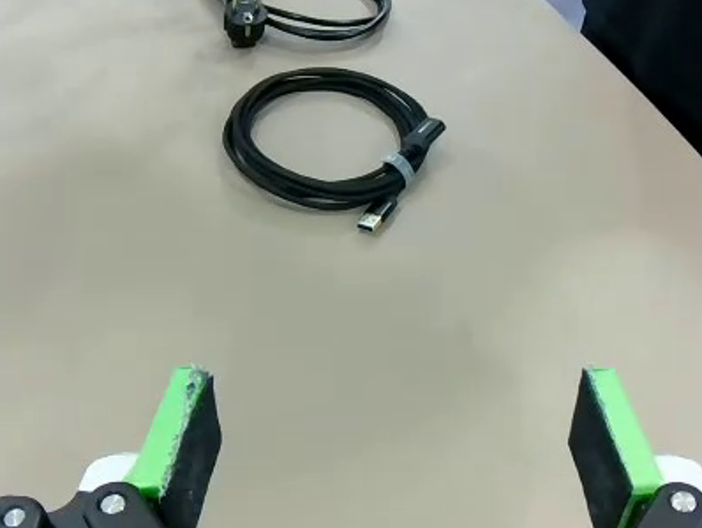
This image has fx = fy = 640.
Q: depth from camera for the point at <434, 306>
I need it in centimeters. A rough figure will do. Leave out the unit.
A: 38
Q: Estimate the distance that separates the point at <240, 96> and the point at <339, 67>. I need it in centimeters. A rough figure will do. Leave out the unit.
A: 8
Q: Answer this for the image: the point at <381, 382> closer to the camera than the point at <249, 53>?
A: Yes
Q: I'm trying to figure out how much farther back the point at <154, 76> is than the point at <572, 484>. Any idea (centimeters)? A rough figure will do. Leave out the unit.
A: 17
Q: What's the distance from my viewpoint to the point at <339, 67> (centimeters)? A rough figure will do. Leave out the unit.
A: 50
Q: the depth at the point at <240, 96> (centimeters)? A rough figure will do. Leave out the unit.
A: 48
